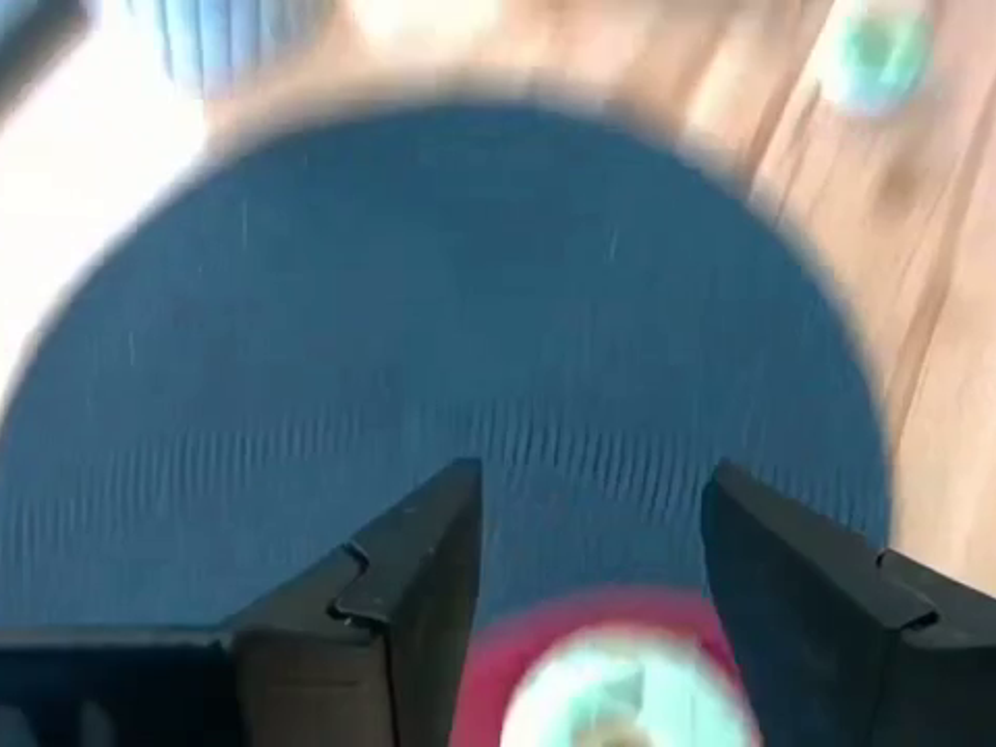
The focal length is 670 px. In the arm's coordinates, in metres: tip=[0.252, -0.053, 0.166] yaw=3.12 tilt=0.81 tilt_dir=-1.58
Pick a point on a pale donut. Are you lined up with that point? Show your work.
Pale donut: at (602, 696)
Going straight down, the gripper lands at: (577, 617)
Offset right in the image ≈ 0.008 m
Offset up in the image ≈ -0.026 m
Image right, in the arm's axes = (cos(yaw), sin(yaw)) = (cos(3.12), sin(3.12)) = (-1.000, 0.022)
Image up, in the arm's axes = (-sin(yaw), cos(yaw)) = (-0.022, -1.000)
Move = offset right × image right + offset up × image up = 0.008 × (-1.000, 0.022) + (-0.026) × (-0.022, -1.000) = (-0.007, 0.026) m
Target = tip + move = (0.252, -0.053) + (-0.007, 0.026) = (0.245, -0.027) m
Length of the move = √((-0.007)² + 0.026²) = 0.027 m
Lined up (within 0.02 m)? 0.027 ≥ 0.02, so no
